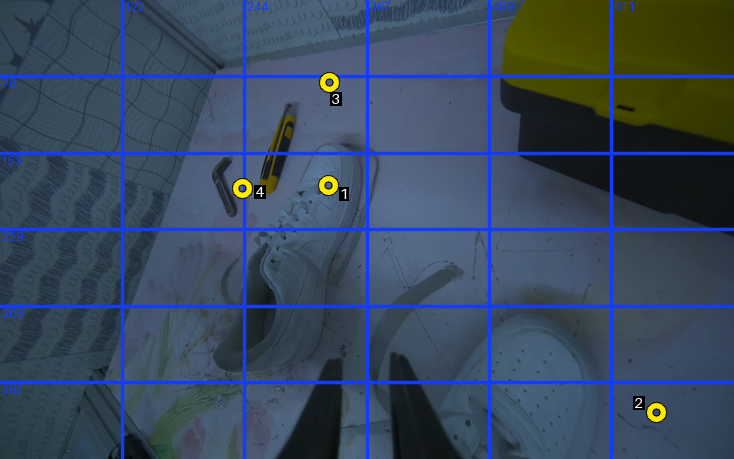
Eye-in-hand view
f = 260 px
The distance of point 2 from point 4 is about 0.57 m.
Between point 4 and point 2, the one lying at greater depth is point 4.
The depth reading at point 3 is 0.45 m.
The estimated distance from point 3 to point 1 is 0.23 m.
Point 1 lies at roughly 0.32 m from the camera.
